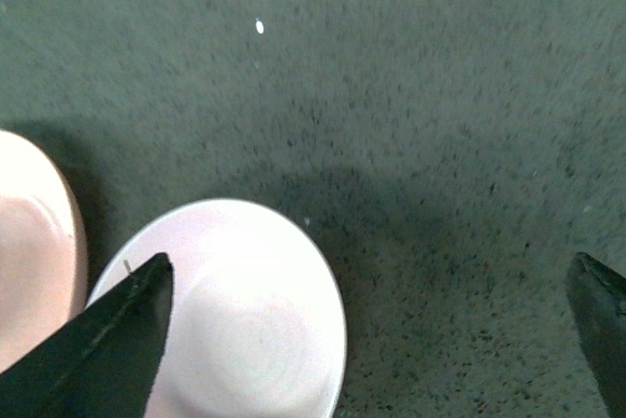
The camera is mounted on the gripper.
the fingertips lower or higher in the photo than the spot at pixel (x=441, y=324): higher
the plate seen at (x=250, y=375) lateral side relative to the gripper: left
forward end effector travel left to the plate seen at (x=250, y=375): 7 cm
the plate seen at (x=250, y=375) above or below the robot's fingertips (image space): below
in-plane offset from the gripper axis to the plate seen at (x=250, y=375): 4 cm to the left, then 13 cm down
